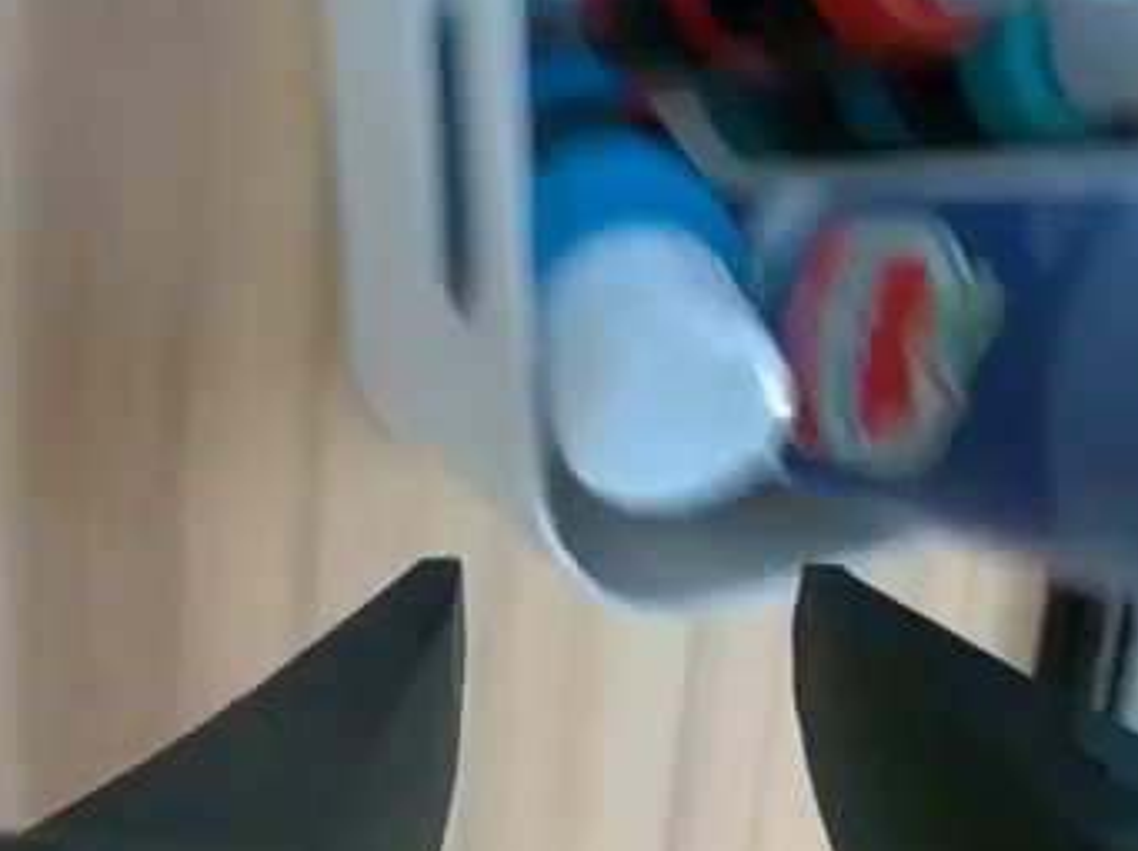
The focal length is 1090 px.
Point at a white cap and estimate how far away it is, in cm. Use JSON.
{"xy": [665, 372], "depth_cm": 11.9}
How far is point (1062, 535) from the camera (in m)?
0.106
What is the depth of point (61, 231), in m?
0.173
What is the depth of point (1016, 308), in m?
0.104
